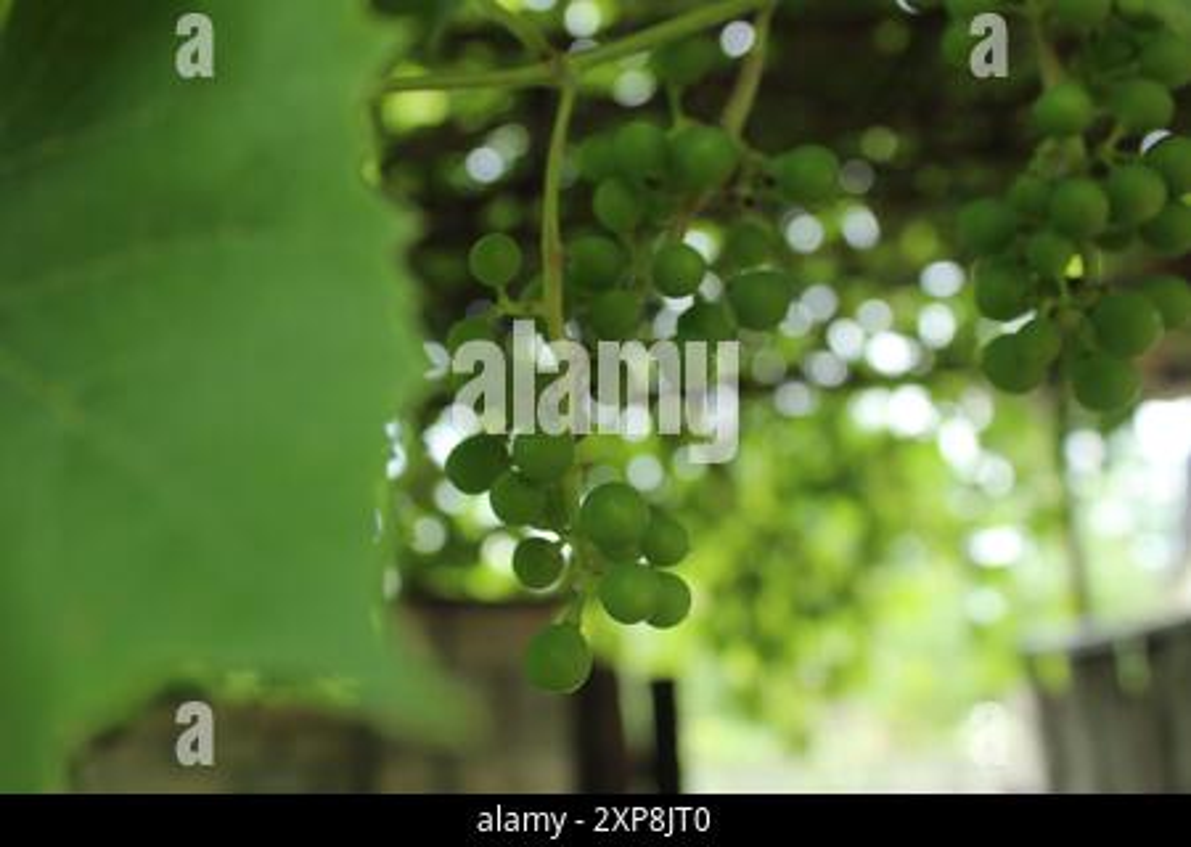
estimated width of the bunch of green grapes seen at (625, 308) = 0.056 m.
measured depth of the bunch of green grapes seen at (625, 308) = 0.472 m.
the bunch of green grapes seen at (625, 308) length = 0.126 m.
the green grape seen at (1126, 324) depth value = 0.477 m.
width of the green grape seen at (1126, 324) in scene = 0.012 m.
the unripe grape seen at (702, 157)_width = 0.013 m.
